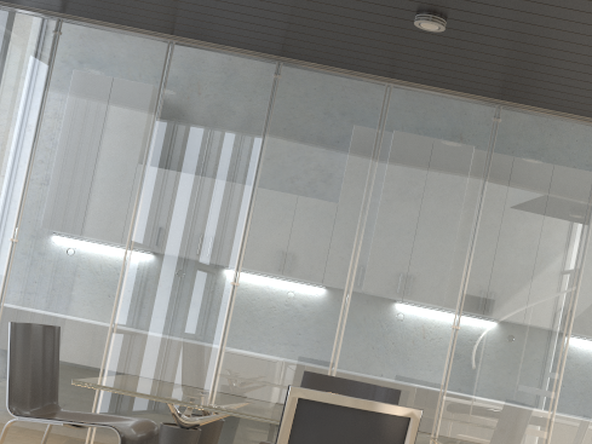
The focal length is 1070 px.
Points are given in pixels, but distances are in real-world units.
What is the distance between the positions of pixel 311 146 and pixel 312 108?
23cm

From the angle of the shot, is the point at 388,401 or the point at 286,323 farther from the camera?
the point at 286,323

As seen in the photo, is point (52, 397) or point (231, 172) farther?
point (231, 172)

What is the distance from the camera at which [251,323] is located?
20.9 ft

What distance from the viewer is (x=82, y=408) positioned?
6.46 metres

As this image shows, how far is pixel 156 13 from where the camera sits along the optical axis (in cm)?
617

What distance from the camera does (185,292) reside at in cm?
645

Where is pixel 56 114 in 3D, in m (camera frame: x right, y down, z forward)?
(-1.41, -0.63, 6.64)

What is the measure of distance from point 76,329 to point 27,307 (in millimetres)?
314

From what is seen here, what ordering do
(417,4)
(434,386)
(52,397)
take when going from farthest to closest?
(434,386), (52,397), (417,4)

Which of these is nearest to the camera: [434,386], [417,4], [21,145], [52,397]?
[417,4]

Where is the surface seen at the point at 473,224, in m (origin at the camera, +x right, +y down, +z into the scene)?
(1.05, 0.01, 6.31)

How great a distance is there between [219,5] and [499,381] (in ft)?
8.64

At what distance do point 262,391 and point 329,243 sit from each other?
3.16 ft

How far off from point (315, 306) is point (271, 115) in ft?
3.82

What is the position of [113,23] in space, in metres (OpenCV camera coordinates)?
(-1.07, -1.16, 6.62)

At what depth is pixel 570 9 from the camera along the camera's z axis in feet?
15.0

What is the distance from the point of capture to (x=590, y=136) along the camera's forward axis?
6358 mm

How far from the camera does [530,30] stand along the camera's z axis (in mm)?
4967

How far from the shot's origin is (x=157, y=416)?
6385mm

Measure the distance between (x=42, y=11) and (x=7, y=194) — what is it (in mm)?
1111

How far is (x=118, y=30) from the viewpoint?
22.0 feet
